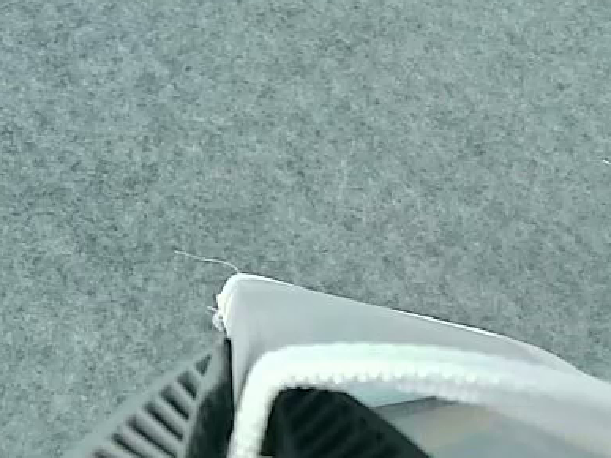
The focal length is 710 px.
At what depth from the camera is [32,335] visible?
0.280 metres

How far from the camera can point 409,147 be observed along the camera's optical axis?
13.37 inches

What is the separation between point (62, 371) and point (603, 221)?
250 mm

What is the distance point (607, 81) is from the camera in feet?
1.221

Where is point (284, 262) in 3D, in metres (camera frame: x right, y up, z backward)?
(-0.009, -0.015, -0.305)

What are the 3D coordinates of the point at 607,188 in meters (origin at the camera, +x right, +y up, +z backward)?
(0.145, 0.019, -0.345)

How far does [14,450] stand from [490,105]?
0.864 feet

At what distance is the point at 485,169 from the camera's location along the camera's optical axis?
34.1cm

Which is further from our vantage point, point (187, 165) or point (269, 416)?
point (187, 165)

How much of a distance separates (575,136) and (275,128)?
148 millimetres

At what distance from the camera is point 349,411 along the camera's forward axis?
4.27 inches

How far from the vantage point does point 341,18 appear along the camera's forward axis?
36.6 cm

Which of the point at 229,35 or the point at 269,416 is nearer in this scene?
the point at 269,416

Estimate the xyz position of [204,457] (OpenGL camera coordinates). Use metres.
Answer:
(-0.015, -0.034, -0.104)

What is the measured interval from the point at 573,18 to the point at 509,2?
0.117 feet

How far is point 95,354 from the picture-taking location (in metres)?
0.279

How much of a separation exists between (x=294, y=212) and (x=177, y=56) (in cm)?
9.5

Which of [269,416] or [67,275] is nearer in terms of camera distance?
[269,416]

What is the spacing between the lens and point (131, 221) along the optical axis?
0.304m

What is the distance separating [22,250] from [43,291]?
2.0 centimetres

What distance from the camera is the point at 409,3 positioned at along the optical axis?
1.236 ft
